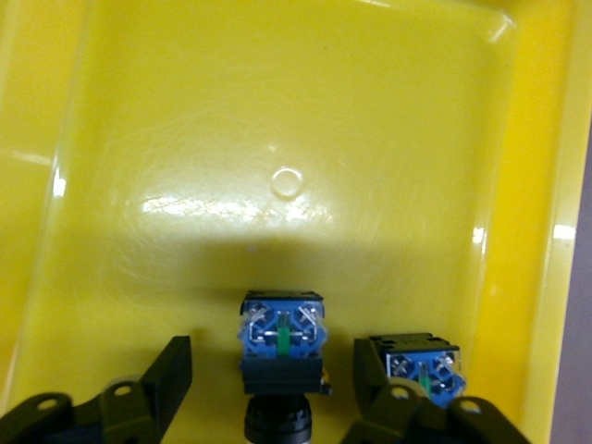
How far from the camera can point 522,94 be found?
0.605ft

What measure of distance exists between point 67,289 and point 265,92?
13.2cm

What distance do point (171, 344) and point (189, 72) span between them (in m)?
0.126

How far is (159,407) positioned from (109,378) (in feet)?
0.211

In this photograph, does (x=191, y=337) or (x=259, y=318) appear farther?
(x=191, y=337)

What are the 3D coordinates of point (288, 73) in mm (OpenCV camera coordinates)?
(-5, -75, 179)

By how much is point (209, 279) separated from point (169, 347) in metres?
0.038

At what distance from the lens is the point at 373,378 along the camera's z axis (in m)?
0.120

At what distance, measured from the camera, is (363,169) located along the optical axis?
0.597 ft

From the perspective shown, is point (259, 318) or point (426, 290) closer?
point (259, 318)

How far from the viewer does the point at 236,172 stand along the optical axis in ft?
0.573

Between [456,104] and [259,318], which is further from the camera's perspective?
[456,104]

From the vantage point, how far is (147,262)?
16.9cm

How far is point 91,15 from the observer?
0.169 m

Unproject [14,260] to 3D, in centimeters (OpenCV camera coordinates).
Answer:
(-12.3, 1.6, 15.4)

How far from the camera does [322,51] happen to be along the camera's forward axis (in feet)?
0.595

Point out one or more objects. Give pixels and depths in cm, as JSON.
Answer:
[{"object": "blue-and-black button", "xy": [282, 356], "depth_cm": 14.6}]

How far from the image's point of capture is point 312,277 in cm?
17.7
